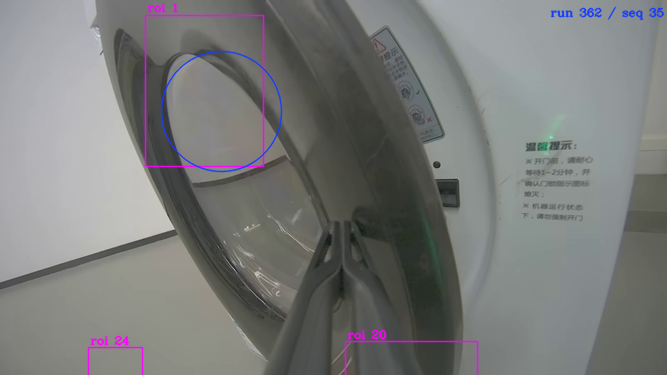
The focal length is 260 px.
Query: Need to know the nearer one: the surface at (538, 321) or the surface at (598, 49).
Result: The surface at (598, 49).
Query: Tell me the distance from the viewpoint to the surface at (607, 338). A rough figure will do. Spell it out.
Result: Fourteen centimetres.
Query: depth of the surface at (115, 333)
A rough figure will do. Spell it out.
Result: Eighty-one centimetres.
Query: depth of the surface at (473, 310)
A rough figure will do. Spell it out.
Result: Nineteen centimetres.
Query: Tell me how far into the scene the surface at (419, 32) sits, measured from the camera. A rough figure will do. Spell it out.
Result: Fourteen centimetres.
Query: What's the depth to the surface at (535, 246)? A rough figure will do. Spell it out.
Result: Fourteen centimetres.
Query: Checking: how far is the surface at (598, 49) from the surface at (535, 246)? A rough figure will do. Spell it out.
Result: Ten centimetres.
